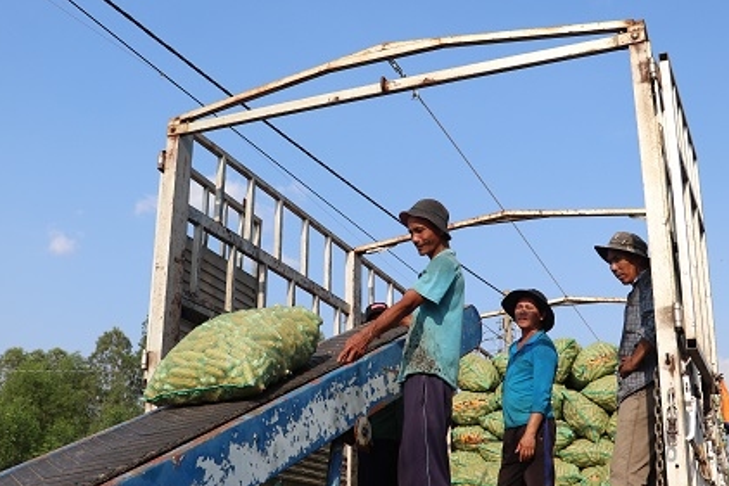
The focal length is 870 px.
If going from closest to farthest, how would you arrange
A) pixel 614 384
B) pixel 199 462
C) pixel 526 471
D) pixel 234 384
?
pixel 199 462 → pixel 234 384 → pixel 526 471 → pixel 614 384

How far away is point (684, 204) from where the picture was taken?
4.75 m

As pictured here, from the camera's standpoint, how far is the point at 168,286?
4.49 m

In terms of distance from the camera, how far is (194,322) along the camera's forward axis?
4826 mm

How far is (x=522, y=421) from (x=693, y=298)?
105cm

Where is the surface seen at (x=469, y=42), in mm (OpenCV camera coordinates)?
(521, -1004, 4403)

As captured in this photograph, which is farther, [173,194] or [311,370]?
[173,194]

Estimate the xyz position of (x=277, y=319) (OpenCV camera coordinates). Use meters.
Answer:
(-0.35, 0.31, 3.48)

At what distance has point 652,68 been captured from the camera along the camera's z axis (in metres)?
3.83

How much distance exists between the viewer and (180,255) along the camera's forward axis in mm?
4632

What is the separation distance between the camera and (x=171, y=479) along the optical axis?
2.35 metres

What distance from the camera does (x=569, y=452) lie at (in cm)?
630

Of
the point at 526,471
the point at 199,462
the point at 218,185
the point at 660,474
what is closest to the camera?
the point at 199,462

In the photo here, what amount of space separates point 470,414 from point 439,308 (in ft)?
10.7

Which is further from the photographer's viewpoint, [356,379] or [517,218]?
[517,218]

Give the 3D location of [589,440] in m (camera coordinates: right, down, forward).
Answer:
(1.64, 1.44, 6.40)

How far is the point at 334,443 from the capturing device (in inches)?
132

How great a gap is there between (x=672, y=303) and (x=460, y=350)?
90 cm

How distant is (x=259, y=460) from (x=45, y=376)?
59.1 m

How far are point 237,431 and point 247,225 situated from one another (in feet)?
9.97

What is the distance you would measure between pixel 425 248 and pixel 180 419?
145 centimetres

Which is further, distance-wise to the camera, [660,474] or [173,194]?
[173,194]

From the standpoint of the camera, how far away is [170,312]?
14.7ft
